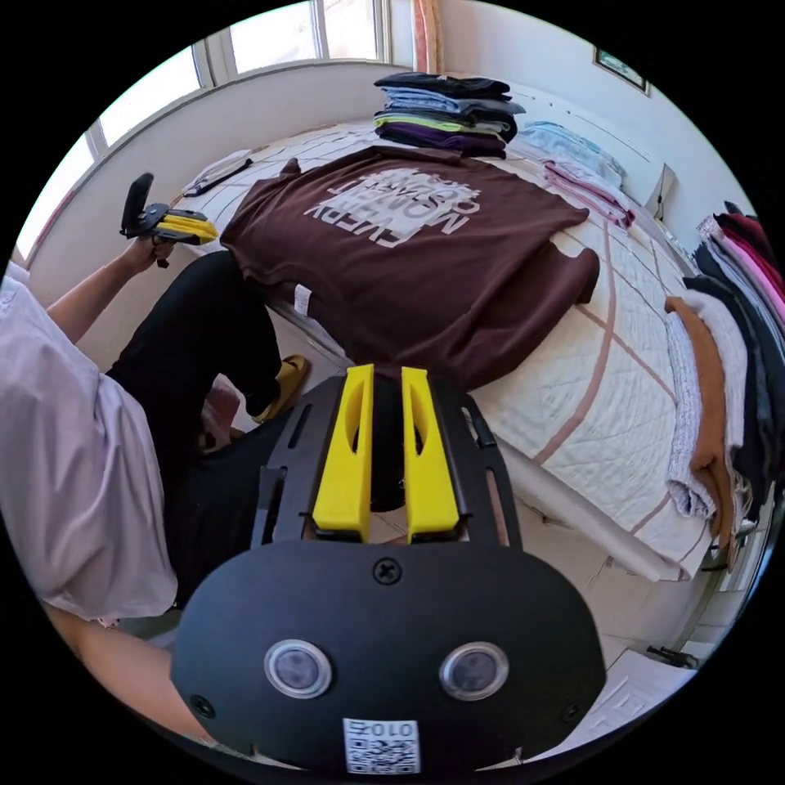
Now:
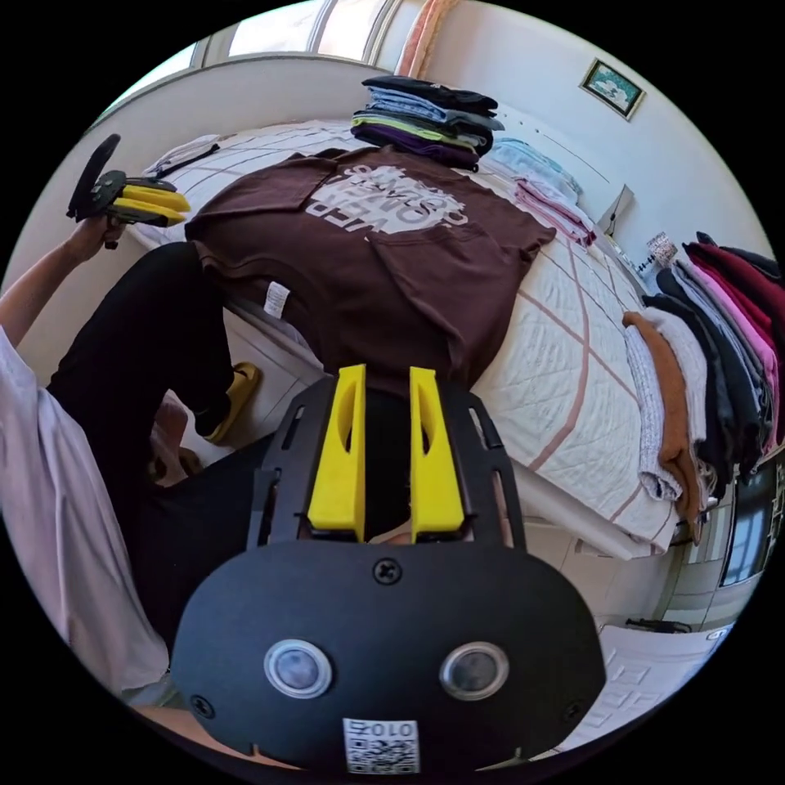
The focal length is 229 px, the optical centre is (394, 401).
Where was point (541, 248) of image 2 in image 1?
[567, 230]
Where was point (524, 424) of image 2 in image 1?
[526, 413]
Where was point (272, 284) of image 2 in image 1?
[298, 287]
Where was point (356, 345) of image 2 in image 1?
[365, 335]
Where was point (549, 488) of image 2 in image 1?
[560, 486]
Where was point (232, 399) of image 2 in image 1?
[282, 385]
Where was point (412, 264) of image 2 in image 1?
[413, 258]
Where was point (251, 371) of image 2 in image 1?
[301, 362]
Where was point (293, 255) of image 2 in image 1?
[312, 260]
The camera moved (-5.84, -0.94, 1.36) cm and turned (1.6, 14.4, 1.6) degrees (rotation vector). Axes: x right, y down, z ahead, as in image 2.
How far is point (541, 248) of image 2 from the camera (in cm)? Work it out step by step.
Match in image 1: (567, 230)
Lens distortion: too large to triangulate
Estimated depth ≈ 31.8 cm
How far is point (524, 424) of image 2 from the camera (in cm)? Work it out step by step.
Match in image 1: (526, 413)
Lens distortion: too large to triangulate
Estimated depth ≈ 20.9 cm
